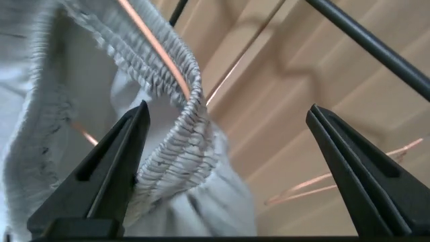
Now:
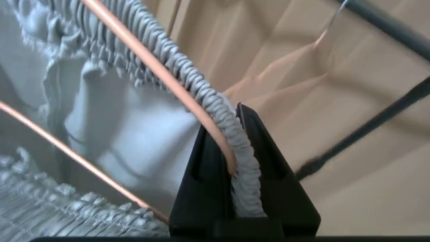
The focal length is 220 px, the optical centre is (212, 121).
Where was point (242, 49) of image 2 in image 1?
[288, 123]
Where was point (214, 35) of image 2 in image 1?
[262, 102]
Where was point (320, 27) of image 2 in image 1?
[382, 124]
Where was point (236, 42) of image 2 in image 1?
[283, 114]
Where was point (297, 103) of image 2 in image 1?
[336, 194]
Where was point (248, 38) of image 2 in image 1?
[298, 114]
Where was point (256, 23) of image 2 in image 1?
[311, 102]
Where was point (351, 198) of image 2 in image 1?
out of view
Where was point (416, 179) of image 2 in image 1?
out of view
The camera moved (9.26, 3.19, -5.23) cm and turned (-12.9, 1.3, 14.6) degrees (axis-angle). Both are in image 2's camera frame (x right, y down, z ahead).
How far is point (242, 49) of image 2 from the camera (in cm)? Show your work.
Same point in image 1: (288, 123)
Lens distortion: small
Corrected for the turn = (288, 123) rotated by (12.9, -1.3, -14.6) degrees = (277, 54)
Shift in x = 277 - 242 = 35 px
Pixels from centre = 277 - 212 = 65 px
Depth = (focal length * move right - pixels from centre * move ahead) / shift = (220 * 9.26 - 65 * (-5.23)) / 35 = (2037.2 - (-339.95)) / 35 = 2377.15 / 35 = 67.9 cm
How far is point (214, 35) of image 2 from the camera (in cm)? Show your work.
Same point in image 1: (262, 102)
Lens distortion: small
Corrected for the turn = (262, 102) rotated by (12.9, -1.3, -14.6) degrees = (246, 39)
Shift in x = 246 - 214 = 32 px
Pixels from centre = 246 - 212 = 34 px
Depth = (focal length * move right - pixels from centre * move ahead) / shift = (220 * 9.26 - 34 * (-5.23)) / 32 = (2037.2 - (-177.82)) / 32 = 2215.02 / 32 = 69.2 cm
